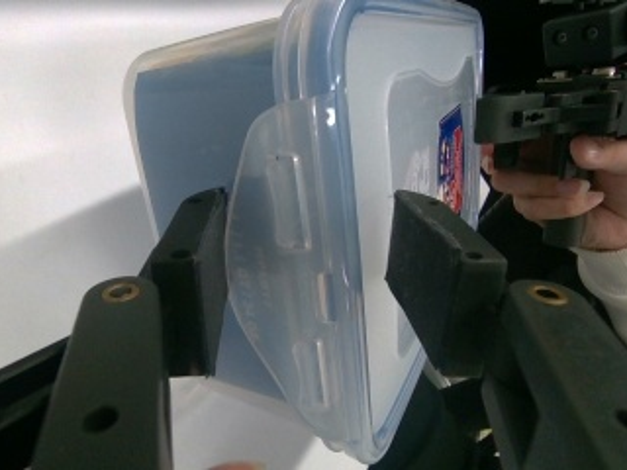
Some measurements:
Measured from the camera, point [118, 36] is 195 mm away.
From the viewpoint of this photo, point [578, 326] is 68 mm away.
The z-distance from the camera to point [504, 165] is 293 mm.
